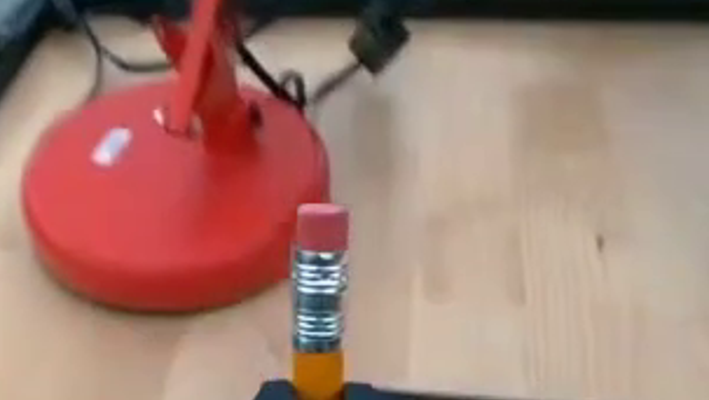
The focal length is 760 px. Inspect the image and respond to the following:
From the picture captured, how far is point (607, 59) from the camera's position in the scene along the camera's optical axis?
1.551ft

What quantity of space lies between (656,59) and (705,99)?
0.04 m

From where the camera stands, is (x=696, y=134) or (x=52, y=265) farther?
(x=696, y=134)

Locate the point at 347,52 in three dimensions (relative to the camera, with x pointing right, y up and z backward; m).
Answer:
(-0.007, 0.090, -0.485)

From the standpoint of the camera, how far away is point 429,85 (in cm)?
45.7

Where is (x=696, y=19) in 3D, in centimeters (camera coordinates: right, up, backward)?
(20.1, 10.6, -49.9)

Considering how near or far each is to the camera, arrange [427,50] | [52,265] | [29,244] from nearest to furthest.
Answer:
[52,265] → [29,244] → [427,50]

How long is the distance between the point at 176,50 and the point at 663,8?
31.4 cm

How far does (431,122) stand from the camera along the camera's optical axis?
0.43 metres

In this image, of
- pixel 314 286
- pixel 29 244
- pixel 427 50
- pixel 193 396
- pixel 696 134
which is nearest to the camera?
pixel 314 286

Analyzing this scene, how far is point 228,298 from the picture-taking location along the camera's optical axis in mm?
325

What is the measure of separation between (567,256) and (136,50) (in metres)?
0.30

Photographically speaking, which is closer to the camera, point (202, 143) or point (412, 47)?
point (202, 143)

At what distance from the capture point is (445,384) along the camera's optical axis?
299mm

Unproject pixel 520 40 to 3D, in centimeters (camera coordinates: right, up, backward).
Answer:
(9.8, 9.5, -49.2)

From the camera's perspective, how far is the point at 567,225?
366 mm

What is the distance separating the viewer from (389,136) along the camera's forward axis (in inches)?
16.56

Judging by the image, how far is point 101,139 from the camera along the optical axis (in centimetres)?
37.1

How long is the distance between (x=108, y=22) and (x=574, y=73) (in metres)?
0.31

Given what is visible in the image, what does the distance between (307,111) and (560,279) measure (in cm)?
17.4

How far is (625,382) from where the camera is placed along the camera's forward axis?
300 mm

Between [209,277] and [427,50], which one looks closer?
[209,277]

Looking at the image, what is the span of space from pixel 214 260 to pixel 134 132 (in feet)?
0.32
